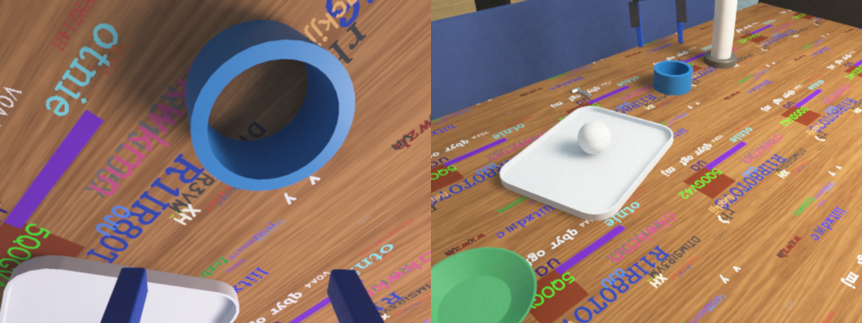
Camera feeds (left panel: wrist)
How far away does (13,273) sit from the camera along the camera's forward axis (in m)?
0.28

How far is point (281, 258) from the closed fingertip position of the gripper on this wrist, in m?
0.20

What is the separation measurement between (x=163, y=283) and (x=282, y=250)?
12.1cm

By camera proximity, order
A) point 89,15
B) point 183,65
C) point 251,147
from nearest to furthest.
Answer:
point 89,15, point 183,65, point 251,147

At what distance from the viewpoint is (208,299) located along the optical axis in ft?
1.14

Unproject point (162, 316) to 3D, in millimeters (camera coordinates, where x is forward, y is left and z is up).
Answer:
(352, 58, -170)

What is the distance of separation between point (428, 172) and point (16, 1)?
13.13 inches

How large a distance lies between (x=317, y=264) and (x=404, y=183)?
121 mm

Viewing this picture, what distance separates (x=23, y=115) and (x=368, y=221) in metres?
0.31

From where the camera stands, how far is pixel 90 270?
0.28m

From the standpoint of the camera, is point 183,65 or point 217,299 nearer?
point 183,65

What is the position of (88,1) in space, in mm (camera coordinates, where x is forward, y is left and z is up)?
(176, 70, 88)

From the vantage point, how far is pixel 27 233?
0.26 metres

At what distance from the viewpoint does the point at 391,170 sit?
28.0cm

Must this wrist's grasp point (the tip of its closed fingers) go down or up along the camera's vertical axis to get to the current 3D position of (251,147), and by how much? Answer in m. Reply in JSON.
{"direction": "up", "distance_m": 0.062}

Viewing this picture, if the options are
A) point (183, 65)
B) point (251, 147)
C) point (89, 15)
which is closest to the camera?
point (89, 15)

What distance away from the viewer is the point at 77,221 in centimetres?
26.3

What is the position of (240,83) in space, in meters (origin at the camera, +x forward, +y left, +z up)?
(0.215, -0.017, 0.052)

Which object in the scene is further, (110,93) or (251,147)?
(251,147)

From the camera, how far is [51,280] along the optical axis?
0.29m

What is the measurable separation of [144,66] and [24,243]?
0.608 feet

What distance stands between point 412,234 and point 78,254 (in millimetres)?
333

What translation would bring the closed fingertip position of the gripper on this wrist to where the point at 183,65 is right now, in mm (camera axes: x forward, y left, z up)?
(63, 30, 112)

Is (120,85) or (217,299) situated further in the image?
(217,299)

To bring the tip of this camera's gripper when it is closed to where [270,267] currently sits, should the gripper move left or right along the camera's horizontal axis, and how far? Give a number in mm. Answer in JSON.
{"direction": "right", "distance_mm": 48}

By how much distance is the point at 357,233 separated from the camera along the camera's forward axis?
1.060 feet

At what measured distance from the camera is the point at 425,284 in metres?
0.40
